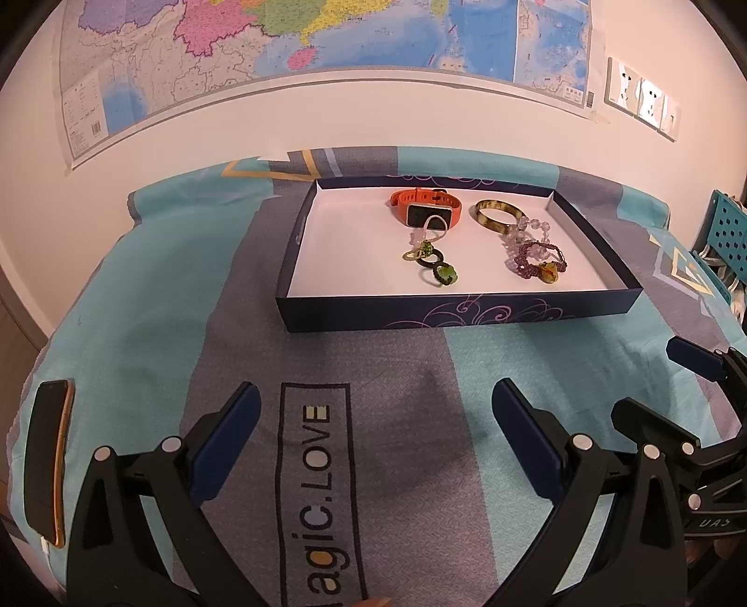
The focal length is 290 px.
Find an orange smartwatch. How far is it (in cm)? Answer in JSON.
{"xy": [416, 205], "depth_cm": 25.2}
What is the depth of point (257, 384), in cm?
15.6
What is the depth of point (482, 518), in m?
0.103
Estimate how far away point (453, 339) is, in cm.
18.1
